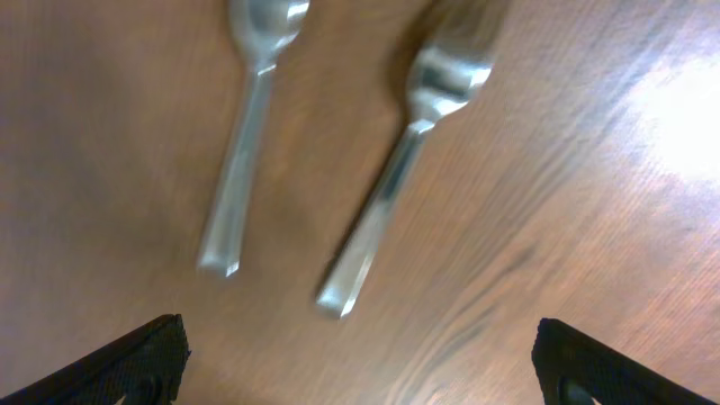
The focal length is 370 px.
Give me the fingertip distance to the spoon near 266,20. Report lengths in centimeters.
14.4

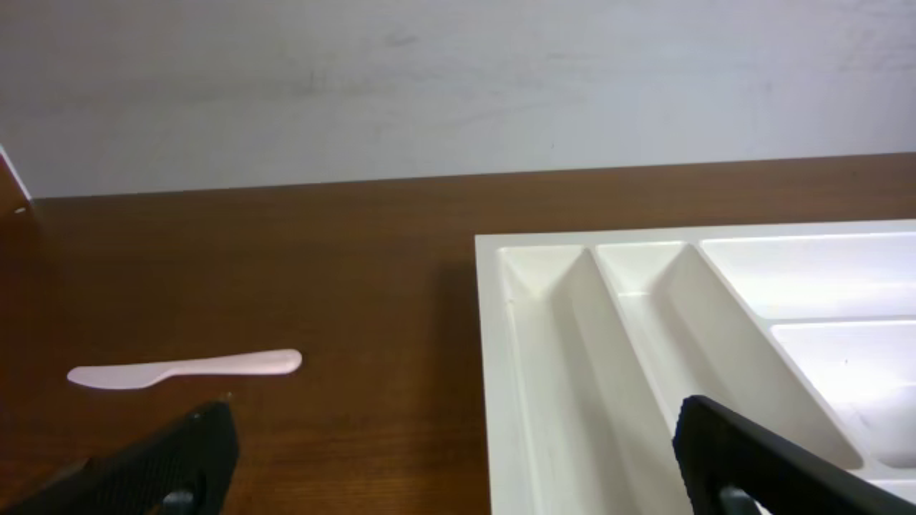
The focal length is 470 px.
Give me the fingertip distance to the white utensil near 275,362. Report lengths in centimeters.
28.4

